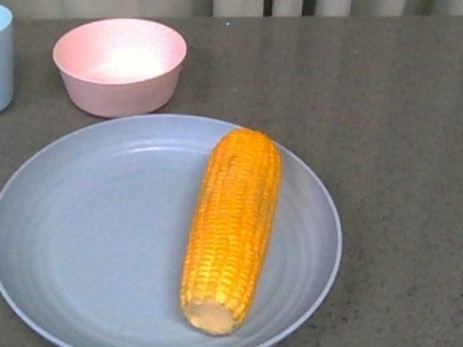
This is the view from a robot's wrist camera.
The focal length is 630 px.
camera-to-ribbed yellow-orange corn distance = 384 mm
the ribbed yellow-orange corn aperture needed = 45 mm
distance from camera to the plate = 433 mm
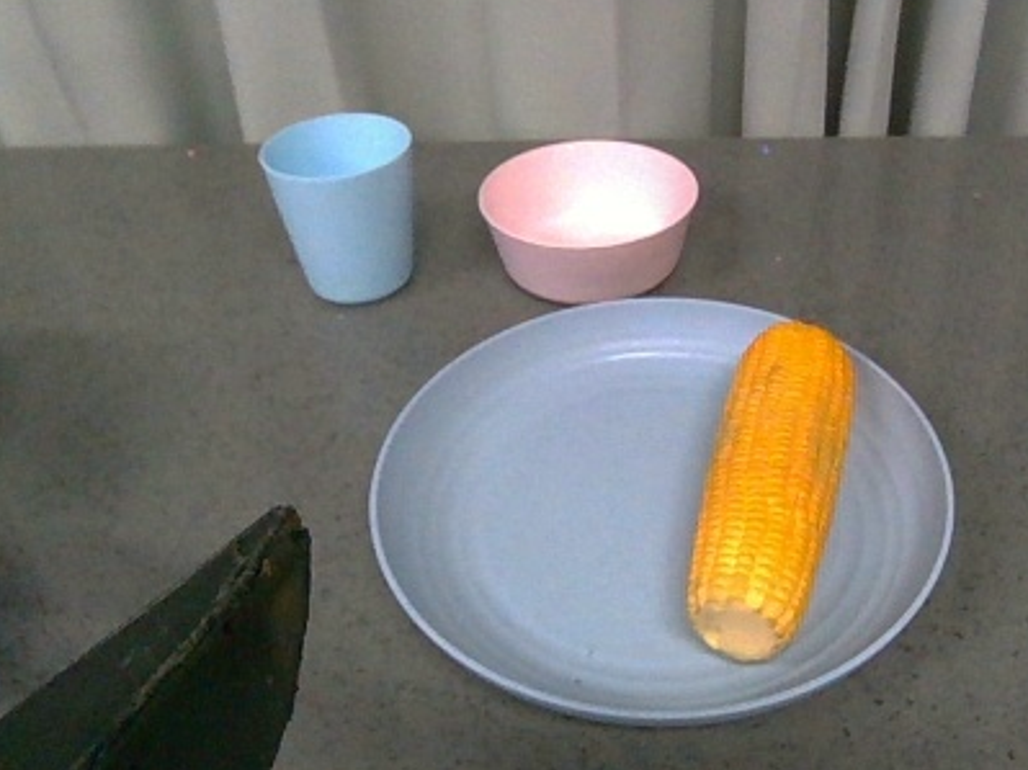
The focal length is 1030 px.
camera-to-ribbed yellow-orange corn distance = 398 mm
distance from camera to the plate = 433 mm
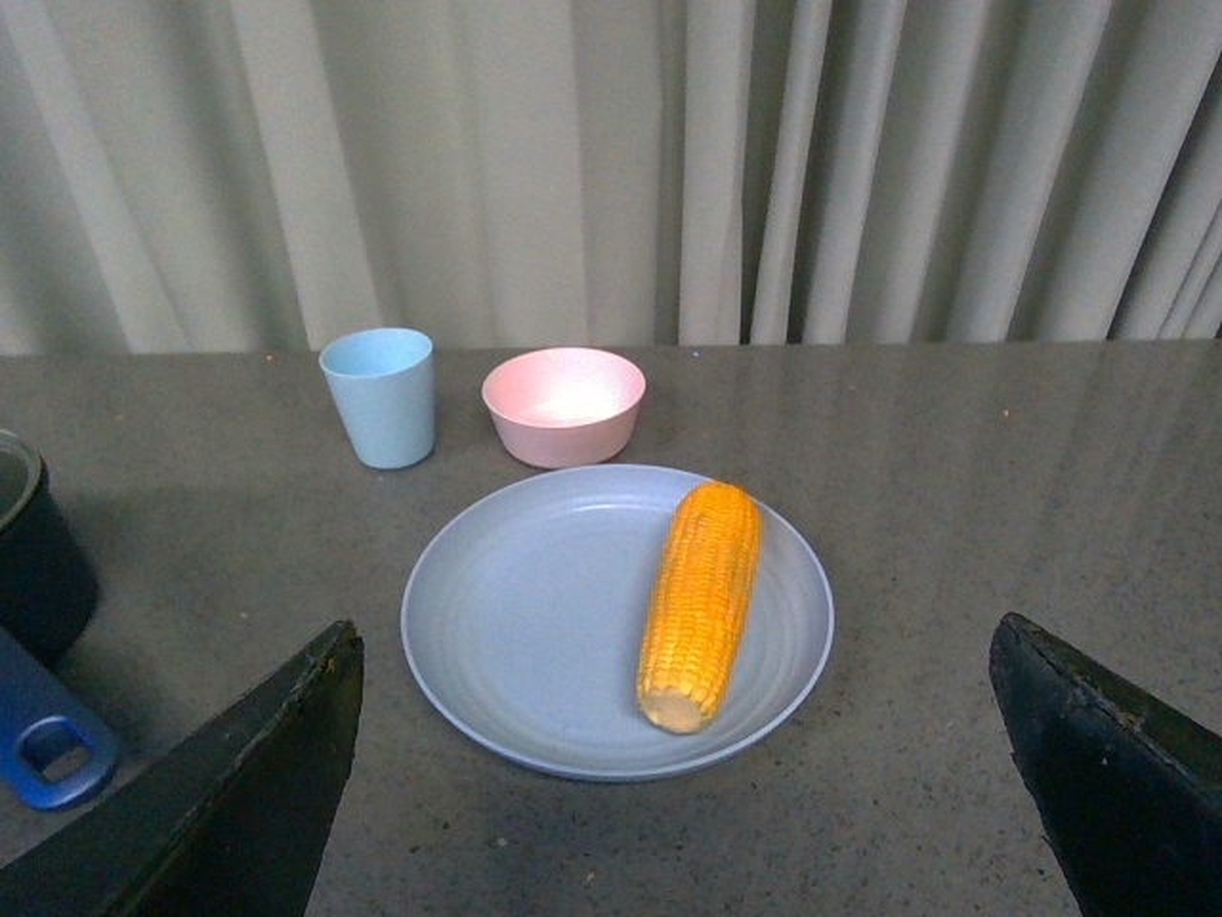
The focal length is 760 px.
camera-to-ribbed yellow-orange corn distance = 395 mm
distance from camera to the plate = 436 mm
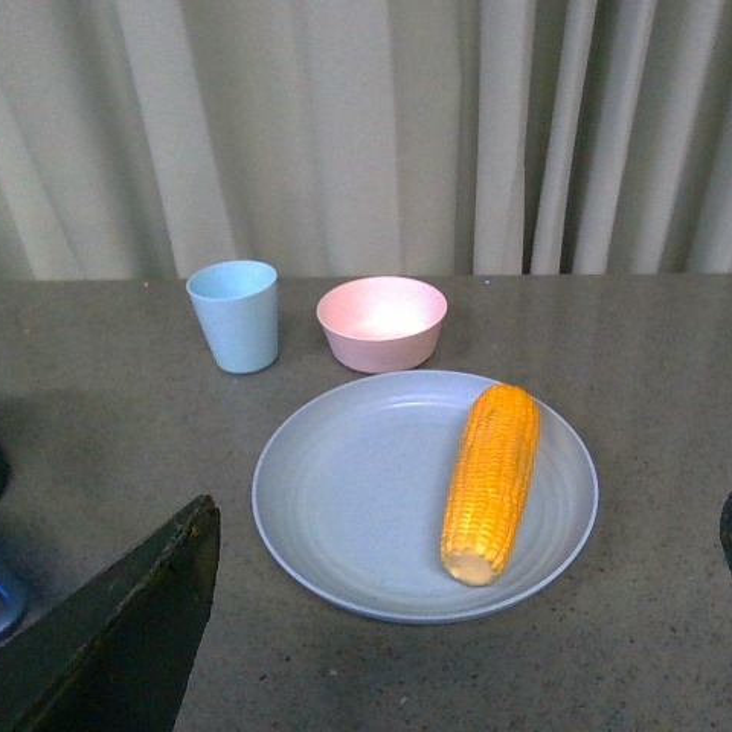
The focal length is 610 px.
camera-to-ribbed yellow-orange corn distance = 396 mm
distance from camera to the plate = 429 mm
